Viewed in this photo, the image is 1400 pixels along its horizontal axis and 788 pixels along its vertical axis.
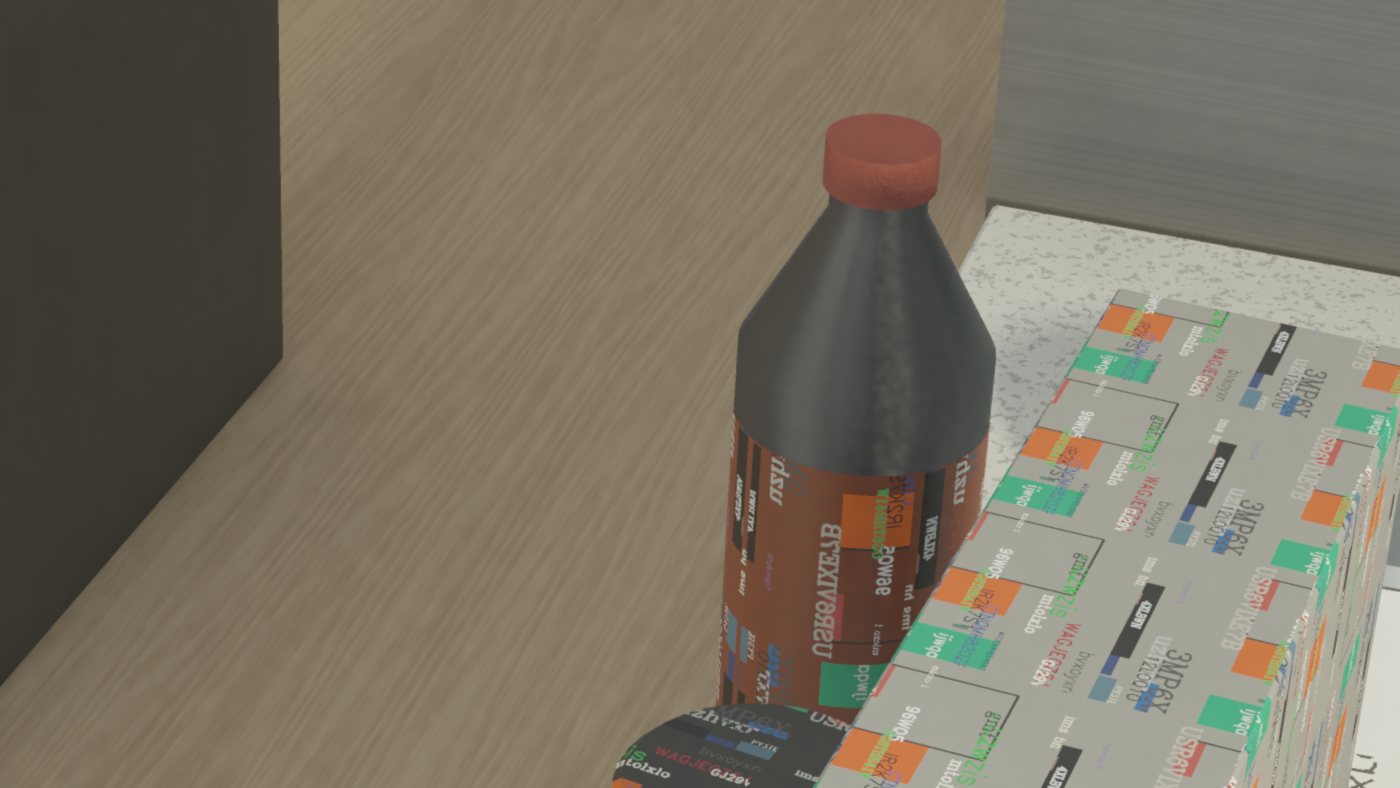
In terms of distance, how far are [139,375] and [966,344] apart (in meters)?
1.56

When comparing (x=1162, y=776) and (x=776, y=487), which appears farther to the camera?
(x=776, y=487)

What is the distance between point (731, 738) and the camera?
2.682 ft

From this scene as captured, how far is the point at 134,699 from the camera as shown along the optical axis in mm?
2298

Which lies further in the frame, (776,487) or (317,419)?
(317,419)

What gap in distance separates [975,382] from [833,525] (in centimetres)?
5.3

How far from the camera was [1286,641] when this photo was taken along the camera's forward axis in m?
0.57

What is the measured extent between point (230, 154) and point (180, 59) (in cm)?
13.2

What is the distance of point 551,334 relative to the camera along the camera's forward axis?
274.3 centimetres

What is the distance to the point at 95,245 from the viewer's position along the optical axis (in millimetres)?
2310

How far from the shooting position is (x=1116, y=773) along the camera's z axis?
54.1 cm

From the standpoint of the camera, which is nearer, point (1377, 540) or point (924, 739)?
point (924, 739)

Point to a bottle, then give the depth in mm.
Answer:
(852, 433), 920 mm

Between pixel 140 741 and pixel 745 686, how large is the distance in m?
1.34

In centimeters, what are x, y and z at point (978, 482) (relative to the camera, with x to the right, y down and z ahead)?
(7.4, 2.4, 95.2)

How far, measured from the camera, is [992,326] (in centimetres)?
125.0

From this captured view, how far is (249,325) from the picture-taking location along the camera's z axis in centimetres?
260.3

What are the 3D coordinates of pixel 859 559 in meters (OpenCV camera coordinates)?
(0.042, 0.044, 0.939)
